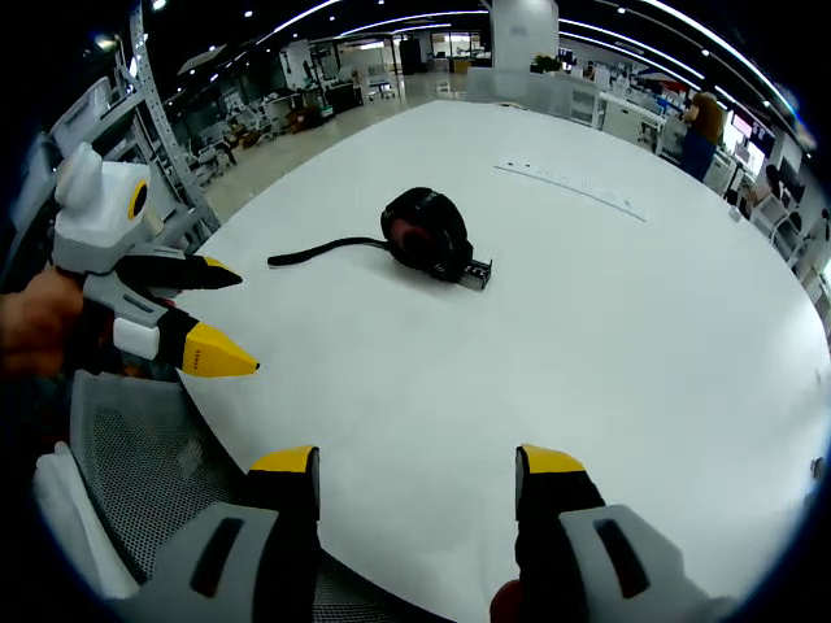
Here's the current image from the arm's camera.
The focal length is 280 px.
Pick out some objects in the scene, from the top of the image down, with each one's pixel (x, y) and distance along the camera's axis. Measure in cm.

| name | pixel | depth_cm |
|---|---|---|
| white ruler | [584, 187] | 38.6 |
| black tape measure | [422, 227] | 23.9 |

